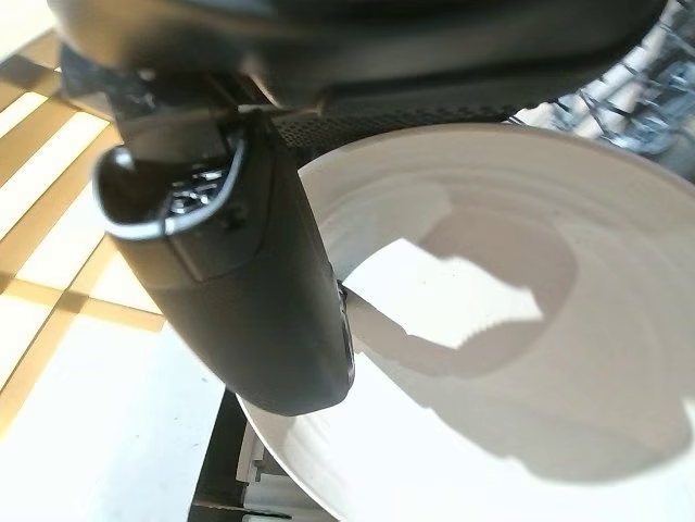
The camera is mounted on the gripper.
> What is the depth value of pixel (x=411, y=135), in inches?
Its depth is about 3.7 inches.
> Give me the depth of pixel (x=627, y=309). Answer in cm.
11.6 centimeters or so.
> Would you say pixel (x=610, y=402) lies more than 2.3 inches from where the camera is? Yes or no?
Yes
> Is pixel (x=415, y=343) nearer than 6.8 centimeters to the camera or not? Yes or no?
No
